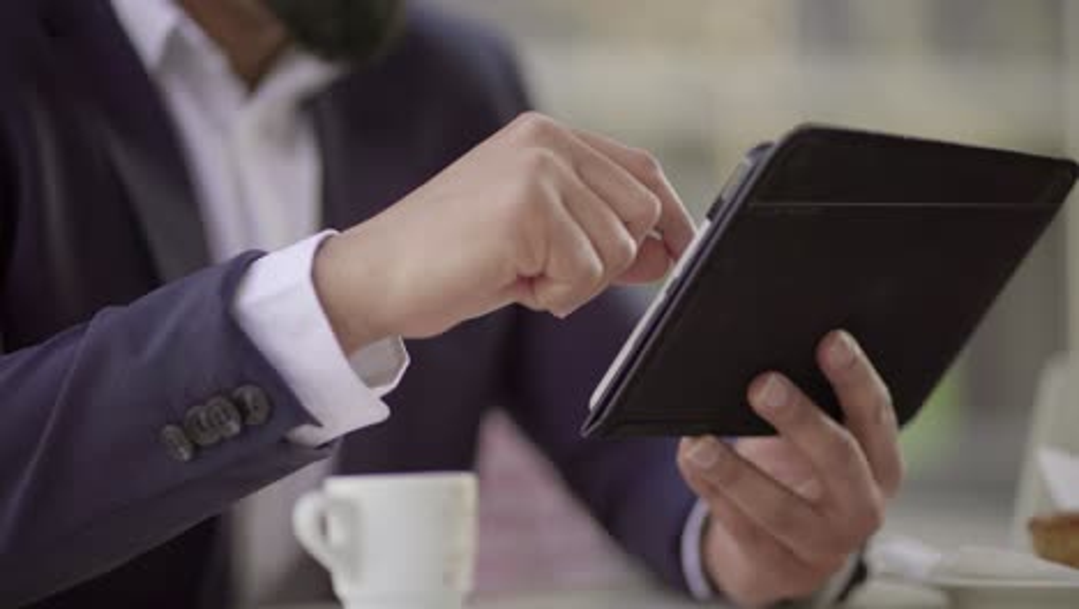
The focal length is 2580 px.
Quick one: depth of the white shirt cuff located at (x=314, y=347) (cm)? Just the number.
110.5
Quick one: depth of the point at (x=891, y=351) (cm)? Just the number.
126.9
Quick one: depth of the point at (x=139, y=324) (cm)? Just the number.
113.8
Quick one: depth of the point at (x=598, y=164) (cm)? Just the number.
111.0
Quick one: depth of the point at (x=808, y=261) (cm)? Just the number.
114.8
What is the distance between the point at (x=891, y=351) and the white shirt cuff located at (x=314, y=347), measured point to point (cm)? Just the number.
31.6
